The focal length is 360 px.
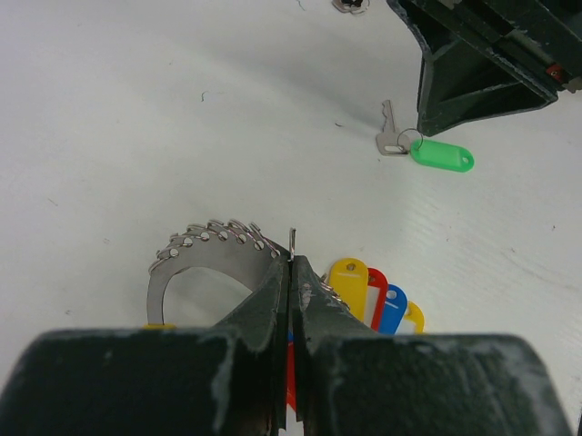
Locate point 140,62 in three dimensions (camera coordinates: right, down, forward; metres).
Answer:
(-0.119, -0.118, 0.268)

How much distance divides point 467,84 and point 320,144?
102 millimetres

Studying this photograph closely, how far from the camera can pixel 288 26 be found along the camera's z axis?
0.986ft

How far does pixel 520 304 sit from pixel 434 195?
8.6 cm

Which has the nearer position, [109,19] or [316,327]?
[316,327]

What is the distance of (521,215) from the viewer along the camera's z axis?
245mm

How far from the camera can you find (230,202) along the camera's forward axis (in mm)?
227

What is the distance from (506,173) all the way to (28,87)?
1.144 ft

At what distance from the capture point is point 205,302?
0.654 feet

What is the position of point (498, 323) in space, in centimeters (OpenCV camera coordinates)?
(12.2, 6.4, 21.1)

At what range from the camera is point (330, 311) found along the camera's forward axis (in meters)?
0.09

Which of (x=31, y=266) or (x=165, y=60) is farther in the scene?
(x=165, y=60)

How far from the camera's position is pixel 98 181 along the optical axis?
22.4 centimetres

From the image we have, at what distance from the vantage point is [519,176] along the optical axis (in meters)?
0.26

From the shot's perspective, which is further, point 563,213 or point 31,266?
point 563,213

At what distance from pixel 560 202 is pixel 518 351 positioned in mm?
280

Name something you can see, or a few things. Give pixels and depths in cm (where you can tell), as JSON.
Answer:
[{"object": "keyring", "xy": [214, 239]}, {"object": "bright green tag", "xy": [444, 154], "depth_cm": 25.5}]

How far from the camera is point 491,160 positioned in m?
0.26
